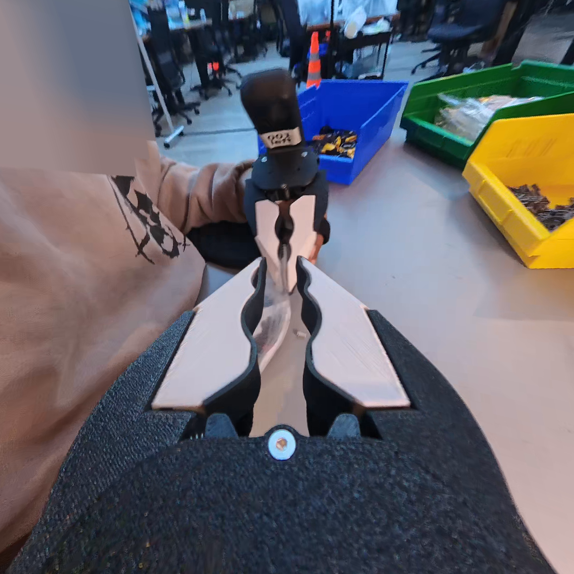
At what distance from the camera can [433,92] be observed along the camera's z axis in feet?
1.744

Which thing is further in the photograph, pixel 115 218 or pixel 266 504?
pixel 115 218

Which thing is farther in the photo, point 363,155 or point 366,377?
point 363,155

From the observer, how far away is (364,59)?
2.284 m

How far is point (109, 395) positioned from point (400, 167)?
0.587 meters

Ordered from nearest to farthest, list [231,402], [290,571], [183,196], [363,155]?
[290,571]
[231,402]
[183,196]
[363,155]

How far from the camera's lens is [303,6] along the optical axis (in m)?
2.077

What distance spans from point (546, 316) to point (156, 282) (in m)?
0.426

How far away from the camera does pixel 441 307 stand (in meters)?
0.282

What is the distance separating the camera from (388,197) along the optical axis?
43.7 cm

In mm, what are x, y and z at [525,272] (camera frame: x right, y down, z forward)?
(290, -18, 304)

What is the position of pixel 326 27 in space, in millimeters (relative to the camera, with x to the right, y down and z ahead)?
(330, -2201, 2076)

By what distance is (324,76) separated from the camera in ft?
7.730

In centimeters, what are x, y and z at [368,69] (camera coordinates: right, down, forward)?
(72.3, -194.7, 219.7)

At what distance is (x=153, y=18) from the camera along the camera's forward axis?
248.0 cm

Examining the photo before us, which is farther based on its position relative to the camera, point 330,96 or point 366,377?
point 330,96

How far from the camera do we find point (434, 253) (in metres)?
0.339

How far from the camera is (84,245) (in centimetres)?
21.4

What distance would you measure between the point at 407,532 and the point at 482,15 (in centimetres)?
405.7

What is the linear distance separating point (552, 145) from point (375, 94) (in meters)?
0.364

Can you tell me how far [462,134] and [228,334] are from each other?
2.117ft

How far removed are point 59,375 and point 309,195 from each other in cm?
25.5

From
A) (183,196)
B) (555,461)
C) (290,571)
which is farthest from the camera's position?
(183,196)
